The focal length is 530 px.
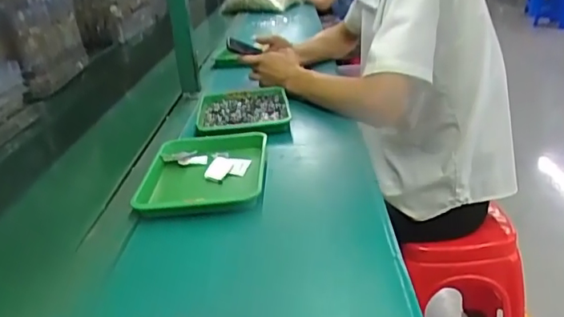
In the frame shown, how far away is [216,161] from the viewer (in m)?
0.785

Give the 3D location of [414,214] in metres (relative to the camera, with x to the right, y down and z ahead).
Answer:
(0.274, 0.117, 1.090)

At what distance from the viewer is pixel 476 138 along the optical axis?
3.473 feet

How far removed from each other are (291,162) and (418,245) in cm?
46.5

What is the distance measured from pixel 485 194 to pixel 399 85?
342 millimetres

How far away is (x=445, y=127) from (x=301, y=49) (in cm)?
47.3

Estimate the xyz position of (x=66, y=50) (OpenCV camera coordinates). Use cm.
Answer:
(-59.0, -29.7, 144.3)

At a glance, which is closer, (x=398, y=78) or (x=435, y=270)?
(x=398, y=78)

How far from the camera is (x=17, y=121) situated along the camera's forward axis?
1.087 meters

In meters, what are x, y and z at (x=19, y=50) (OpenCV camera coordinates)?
(-0.621, -0.255, 1.249)

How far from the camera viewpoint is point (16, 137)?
107.6 cm

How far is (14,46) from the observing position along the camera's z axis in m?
1.240

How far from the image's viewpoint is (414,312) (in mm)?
464

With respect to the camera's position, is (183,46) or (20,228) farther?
(183,46)

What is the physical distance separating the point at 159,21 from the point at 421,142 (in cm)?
165.0

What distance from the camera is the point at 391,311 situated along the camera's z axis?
0.462m

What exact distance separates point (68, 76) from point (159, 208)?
0.972 m

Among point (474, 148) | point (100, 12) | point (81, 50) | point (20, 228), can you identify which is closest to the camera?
point (20, 228)

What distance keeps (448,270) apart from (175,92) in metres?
0.696

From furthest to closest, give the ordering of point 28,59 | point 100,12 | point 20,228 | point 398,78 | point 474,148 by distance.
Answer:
point 100,12 > point 28,59 > point 474,148 > point 398,78 > point 20,228

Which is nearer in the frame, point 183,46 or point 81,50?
point 183,46

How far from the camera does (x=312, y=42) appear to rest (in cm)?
136.5

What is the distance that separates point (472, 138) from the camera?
3.478ft
